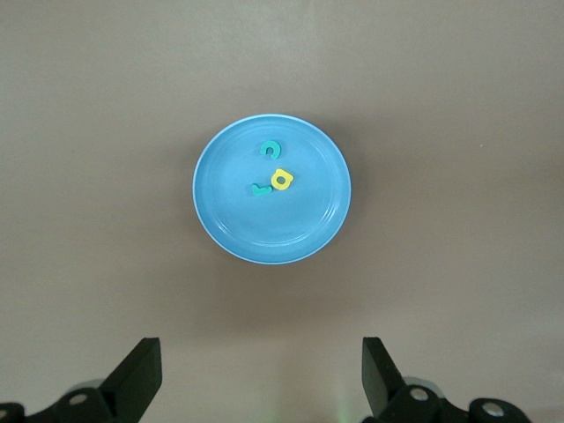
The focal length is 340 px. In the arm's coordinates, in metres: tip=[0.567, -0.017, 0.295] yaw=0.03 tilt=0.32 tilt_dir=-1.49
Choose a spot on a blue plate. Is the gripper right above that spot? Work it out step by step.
Blue plate: at (278, 226)
Spot straight below the gripper: (271, 172)
Error right in the picture ~ 0.008 m
Error up in the picture ~ -0.075 m
Picture right, in the arm's axes = (cos(yaw), sin(yaw)) = (cos(0.03), sin(0.03)) = (1.000, 0.030)
Picture up, in the arm's axes = (-sin(yaw), cos(yaw)) = (-0.030, 1.000)
Move = error right * picture right + error up * picture up = 0.008 * (1.000, 0.030) + (-0.075) * (-0.030, 1.000) = (0.010, -0.075) m
New position = tip + move = (0.567, -0.017) + (0.010, -0.075) = (0.577, -0.092) m
Distance to move = sqrt(0.010**2 + (-0.075)**2) = 0.076 m
Lined up (within 0.02 m)? 0.076 >= 0.02, so no
